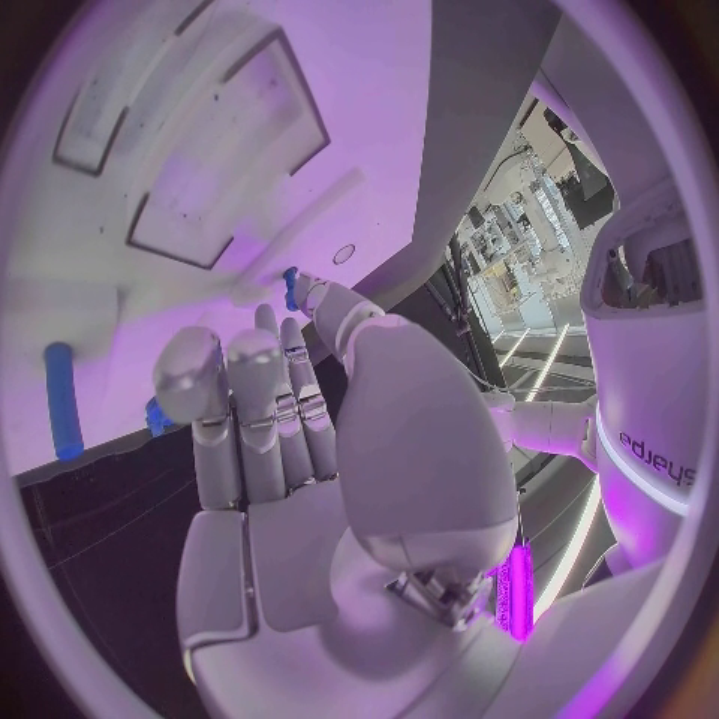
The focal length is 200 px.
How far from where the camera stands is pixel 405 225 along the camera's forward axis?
0.199 m

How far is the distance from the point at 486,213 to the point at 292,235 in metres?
3.435

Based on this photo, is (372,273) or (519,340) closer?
(372,273)

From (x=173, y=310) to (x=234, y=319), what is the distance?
0.182ft

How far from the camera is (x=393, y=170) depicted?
0.114 m

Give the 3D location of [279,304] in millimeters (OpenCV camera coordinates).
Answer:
(-67, -39, 173)

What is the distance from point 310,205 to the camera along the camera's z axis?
103 mm

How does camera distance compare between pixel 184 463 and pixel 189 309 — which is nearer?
pixel 189 309

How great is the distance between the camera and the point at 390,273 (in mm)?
318

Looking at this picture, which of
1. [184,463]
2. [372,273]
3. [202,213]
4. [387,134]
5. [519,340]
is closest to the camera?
[202,213]

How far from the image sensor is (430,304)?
668 mm

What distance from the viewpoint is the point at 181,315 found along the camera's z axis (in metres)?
0.103

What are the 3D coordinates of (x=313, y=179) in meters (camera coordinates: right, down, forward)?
(-0.020, -0.075, 0.089)

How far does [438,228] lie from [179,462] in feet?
3.151

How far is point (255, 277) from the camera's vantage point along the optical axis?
0.124m

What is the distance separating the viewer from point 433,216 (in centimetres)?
21.9

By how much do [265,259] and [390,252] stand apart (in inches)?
6.78
